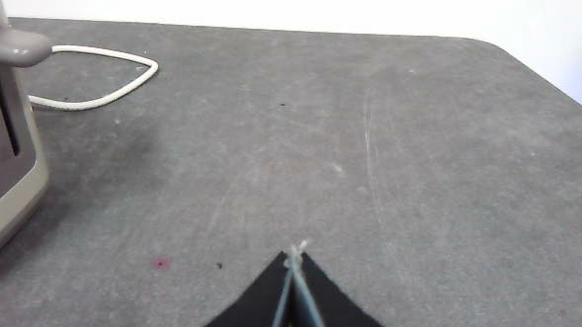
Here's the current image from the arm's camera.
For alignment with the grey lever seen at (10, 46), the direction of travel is left.
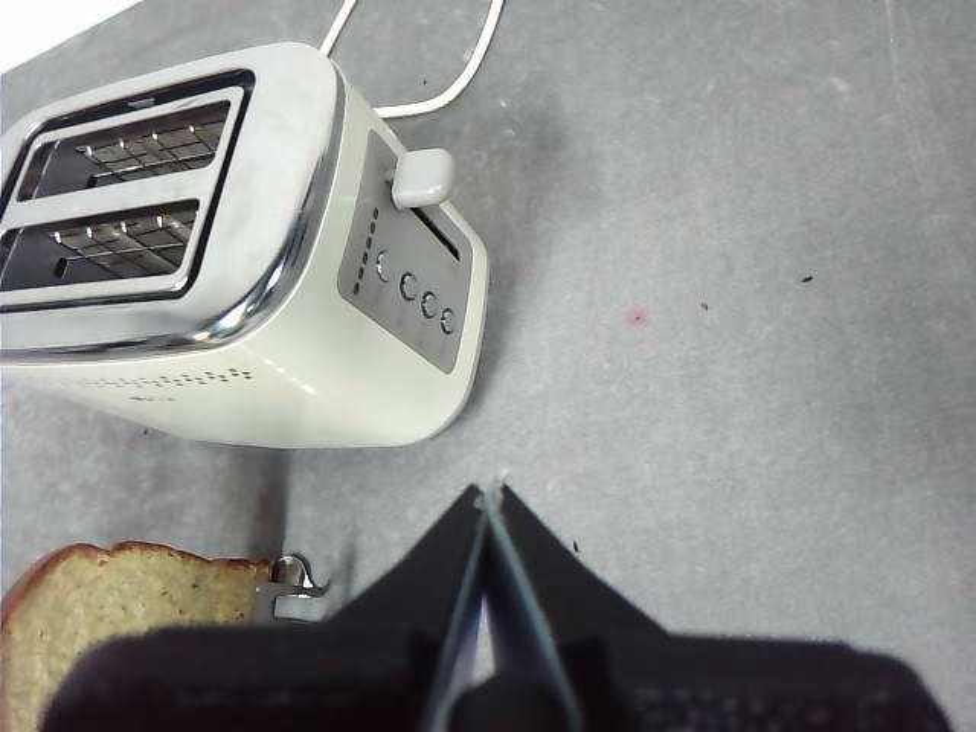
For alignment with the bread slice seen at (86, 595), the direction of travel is left.
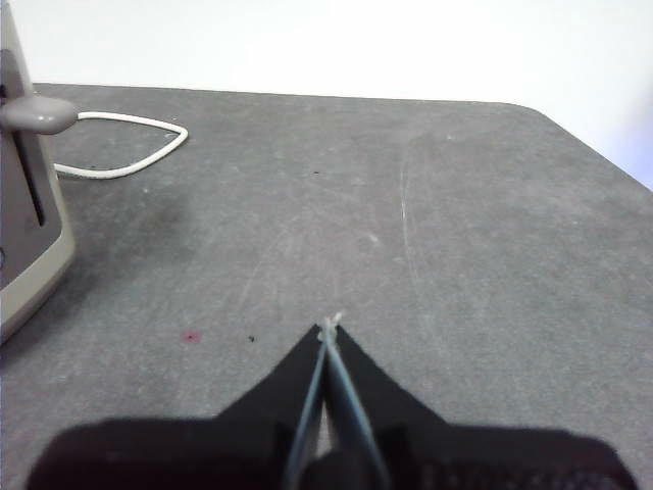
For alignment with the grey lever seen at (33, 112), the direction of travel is left.
